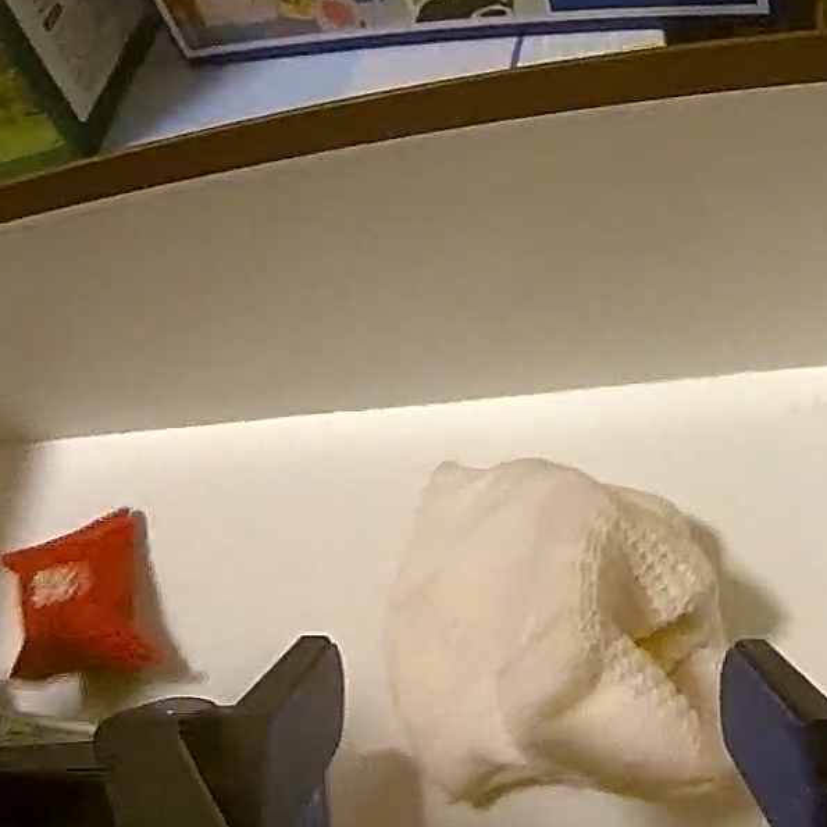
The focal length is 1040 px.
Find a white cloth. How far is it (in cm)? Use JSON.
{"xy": [552, 606], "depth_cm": 21.7}
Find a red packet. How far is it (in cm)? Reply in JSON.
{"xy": [74, 581], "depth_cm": 28.3}
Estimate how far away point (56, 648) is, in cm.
27.2
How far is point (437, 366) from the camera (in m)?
0.299
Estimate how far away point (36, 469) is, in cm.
34.2
